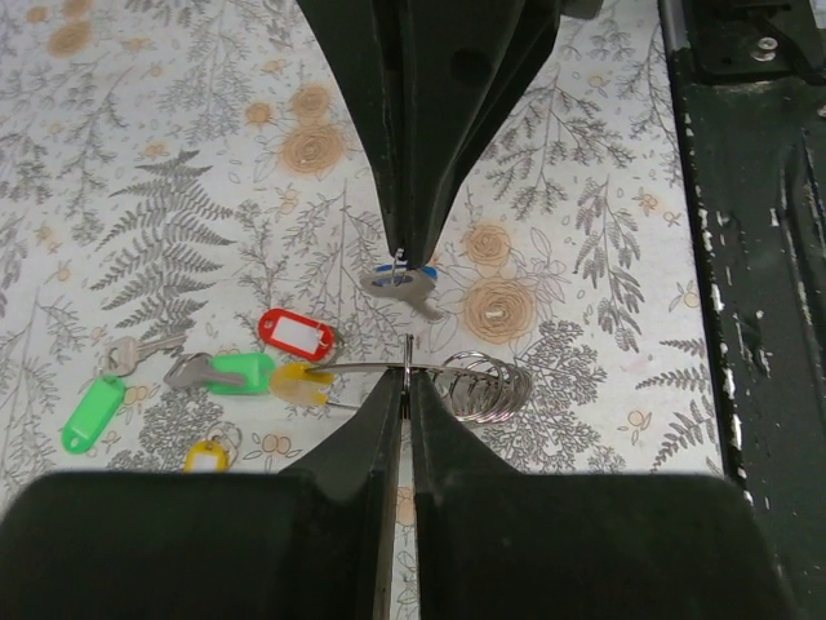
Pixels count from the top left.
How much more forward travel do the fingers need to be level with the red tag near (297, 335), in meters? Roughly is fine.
0.10m.
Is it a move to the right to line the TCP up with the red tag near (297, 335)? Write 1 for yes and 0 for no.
0
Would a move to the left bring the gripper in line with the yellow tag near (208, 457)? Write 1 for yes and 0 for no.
1
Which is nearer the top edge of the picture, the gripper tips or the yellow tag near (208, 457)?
The gripper tips.
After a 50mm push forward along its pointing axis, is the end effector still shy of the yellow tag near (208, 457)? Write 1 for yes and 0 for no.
0
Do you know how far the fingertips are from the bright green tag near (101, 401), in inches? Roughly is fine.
9in.
